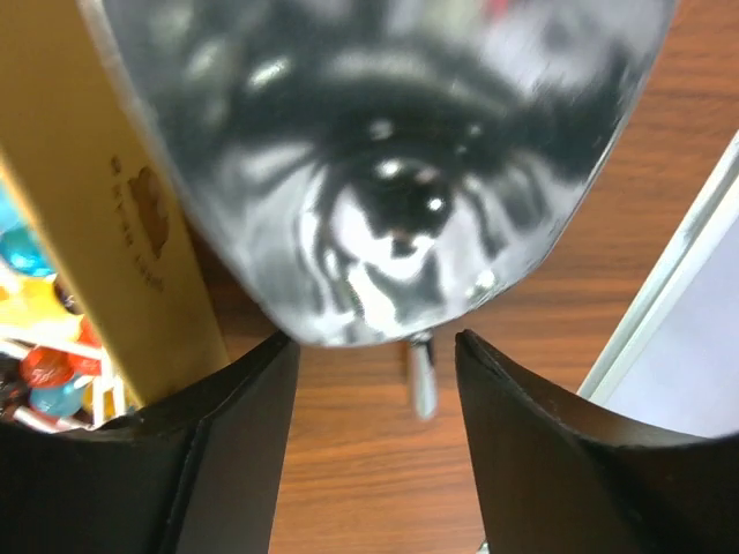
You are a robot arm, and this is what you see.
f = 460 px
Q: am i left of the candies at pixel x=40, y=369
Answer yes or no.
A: no
